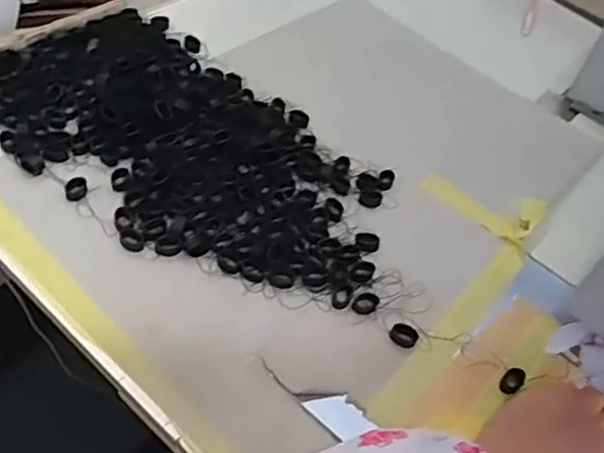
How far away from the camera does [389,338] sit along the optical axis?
0.487 m

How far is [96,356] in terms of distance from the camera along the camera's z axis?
1.439 feet

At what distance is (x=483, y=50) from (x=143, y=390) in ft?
2.379

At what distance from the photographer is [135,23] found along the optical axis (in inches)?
26.01

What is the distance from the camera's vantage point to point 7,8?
26.06 inches

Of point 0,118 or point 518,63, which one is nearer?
point 0,118

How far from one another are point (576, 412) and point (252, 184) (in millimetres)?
305

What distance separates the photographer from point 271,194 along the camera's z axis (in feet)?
1.810

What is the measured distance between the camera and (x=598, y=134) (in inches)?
28.18

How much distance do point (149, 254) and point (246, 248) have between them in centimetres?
7.5

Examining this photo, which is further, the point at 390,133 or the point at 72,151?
the point at 390,133

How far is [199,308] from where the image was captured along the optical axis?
0.476 m

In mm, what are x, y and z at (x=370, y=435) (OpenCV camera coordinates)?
(41, 124, 377)

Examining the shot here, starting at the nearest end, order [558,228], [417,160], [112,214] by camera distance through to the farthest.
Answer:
[112,214], [558,228], [417,160]

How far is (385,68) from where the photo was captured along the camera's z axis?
748 mm

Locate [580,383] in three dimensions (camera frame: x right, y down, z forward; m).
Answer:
(0.181, 0.102, 0.414)

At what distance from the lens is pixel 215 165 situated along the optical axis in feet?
1.827

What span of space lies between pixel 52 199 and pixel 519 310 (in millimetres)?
383

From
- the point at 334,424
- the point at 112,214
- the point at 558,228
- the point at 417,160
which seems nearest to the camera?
the point at 334,424

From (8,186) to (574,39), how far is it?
664 mm

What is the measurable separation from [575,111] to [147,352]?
55.5cm

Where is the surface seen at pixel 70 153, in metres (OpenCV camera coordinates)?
(-0.199, -0.063, 0.547)

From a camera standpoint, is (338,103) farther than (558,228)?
Yes
